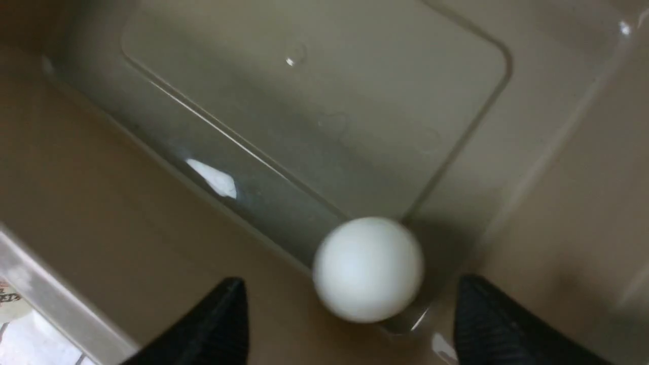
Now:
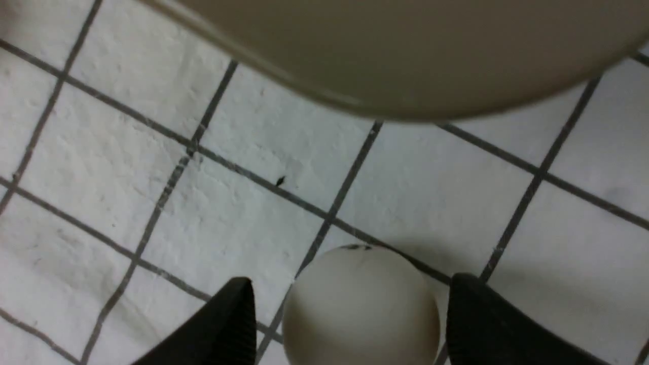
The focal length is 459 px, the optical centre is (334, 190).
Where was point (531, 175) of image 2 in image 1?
out of view
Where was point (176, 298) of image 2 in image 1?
out of view
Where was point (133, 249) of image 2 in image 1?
out of view
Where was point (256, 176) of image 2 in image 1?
out of view
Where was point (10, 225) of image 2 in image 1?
out of view
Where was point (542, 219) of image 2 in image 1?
out of view
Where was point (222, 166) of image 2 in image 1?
out of view
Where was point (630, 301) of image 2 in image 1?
out of view
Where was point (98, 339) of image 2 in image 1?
out of view
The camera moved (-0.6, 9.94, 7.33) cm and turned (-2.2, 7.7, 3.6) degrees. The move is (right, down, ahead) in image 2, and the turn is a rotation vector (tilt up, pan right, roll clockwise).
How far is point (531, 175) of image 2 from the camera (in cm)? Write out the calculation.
Same point in image 1: out of view, so can't triangulate
Depth by eye ≈ 14.0 cm
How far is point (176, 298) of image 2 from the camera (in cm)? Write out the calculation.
Same point in image 1: out of view, so can't triangulate
Depth by eye ≈ 15.2 cm
